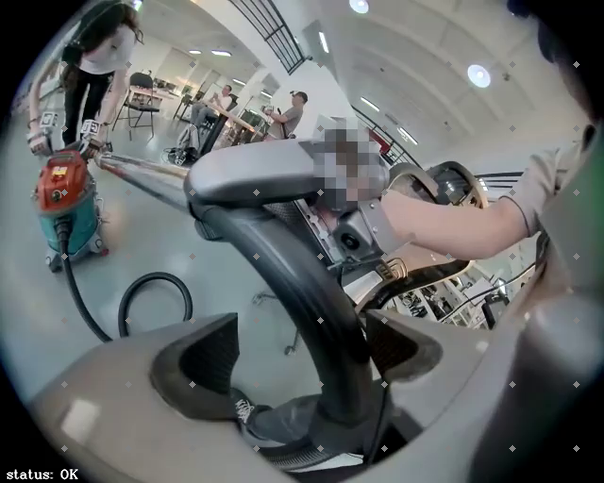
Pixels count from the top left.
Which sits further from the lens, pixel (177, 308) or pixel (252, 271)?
pixel (252, 271)
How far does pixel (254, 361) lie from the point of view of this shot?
approx. 57.7 centimetres
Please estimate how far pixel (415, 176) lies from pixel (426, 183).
approx. 4.3 centimetres
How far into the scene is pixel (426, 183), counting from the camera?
approx. 37.8 centimetres
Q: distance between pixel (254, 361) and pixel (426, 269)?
approx. 90.7 centimetres
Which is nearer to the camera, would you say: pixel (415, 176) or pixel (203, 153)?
pixel (415, 176)
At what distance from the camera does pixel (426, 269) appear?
approx. 48.0 centimetres
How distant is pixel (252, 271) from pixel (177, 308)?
approx. 54.6 centimetres
